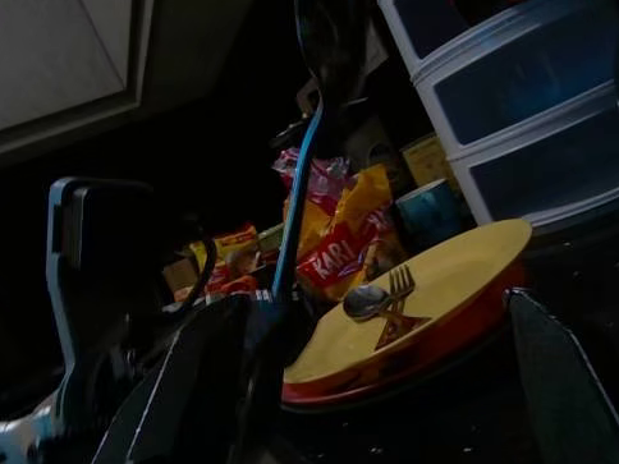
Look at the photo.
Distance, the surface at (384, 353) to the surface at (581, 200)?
approx. 13.1 inches
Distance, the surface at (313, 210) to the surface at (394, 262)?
approx. 4.8 inches
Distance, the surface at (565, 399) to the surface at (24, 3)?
approx. 45.3 inches
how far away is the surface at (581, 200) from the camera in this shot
approx. 20.7 inches
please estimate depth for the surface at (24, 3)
approx. 38.5 inches
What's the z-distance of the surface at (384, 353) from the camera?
approx. 12.5 inches
